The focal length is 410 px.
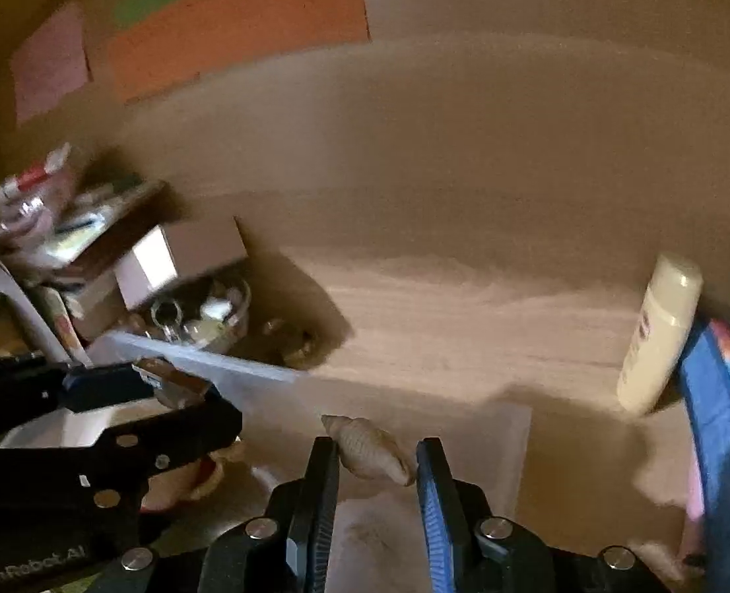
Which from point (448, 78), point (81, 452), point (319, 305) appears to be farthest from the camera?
point (319, 305)

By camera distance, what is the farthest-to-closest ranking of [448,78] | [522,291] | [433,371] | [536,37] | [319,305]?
[319,305]
[433,371]
[522,291]
[448,78]
[536,37]

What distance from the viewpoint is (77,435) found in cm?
16.9

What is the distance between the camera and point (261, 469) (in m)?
0.203

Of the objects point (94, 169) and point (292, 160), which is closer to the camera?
point (292, 160)

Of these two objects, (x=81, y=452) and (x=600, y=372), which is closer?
(x=81, y=452)

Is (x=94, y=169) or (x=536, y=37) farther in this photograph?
(x=94, y=169)

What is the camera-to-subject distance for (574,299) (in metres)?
0.236

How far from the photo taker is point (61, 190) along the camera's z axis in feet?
0.782

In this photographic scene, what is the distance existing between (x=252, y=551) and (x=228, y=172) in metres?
0.257

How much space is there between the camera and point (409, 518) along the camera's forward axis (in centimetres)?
12.5

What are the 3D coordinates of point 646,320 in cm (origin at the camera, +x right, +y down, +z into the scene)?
(15.8, 0.8, 19.0)

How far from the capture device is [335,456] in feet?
0.361

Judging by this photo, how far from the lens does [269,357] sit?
11.15 inches

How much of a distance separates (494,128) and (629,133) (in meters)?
0.076

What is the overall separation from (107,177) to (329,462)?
1.096ft

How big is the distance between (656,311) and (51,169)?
0.422 meters

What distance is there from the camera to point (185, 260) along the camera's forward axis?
0.239m

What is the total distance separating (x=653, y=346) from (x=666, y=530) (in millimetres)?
102

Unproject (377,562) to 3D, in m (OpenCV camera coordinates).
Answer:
(0.004, 0.081, 0.106)

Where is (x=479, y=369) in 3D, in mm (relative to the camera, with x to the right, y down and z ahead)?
(79, 49, 271)

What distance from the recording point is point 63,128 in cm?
28.4
